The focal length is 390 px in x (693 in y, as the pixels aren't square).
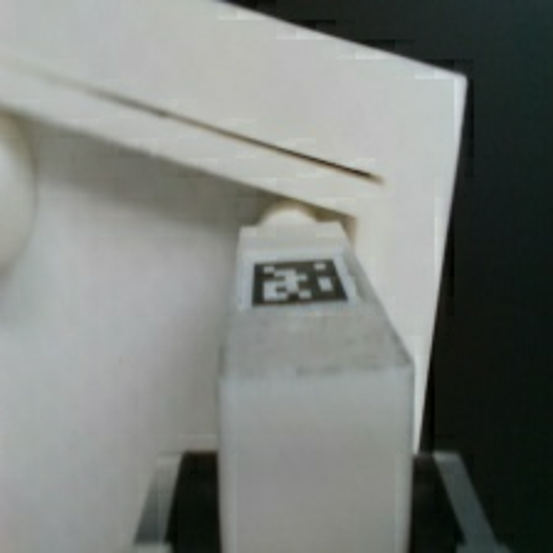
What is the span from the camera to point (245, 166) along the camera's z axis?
0.396 ft

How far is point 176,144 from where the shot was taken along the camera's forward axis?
4.77 inches

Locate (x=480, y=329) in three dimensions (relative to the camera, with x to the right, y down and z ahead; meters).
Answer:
(0.077, 0.012, 0.150)

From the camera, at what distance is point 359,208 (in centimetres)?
12.0

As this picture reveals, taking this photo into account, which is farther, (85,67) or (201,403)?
(201,403)

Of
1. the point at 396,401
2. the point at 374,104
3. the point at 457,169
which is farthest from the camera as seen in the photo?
the point at 457,169

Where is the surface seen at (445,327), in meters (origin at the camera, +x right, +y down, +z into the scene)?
(0.064, 0.012, 0.151)

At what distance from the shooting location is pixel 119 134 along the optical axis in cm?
12.2

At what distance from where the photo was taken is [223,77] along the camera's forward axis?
11.8 centimetres

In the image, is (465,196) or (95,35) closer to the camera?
(95,35)

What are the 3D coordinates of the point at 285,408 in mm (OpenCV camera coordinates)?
(1, 12, 61)

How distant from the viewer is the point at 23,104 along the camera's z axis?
123mm

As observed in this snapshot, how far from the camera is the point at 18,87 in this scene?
122 millimetres

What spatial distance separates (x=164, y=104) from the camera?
0.120 metres

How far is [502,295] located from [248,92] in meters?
0.105

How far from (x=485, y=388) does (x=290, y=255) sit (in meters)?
0.103

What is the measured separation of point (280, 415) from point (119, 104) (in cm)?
8.9

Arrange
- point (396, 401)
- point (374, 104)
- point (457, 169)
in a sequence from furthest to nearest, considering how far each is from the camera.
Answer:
point (457, 169) → point (374, 104) → point (396, 401)

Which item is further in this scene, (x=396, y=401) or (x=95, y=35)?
(x=95, y=35)

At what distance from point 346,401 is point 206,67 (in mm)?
80

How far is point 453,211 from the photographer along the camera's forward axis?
0.146 m

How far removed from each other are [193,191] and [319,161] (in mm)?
54
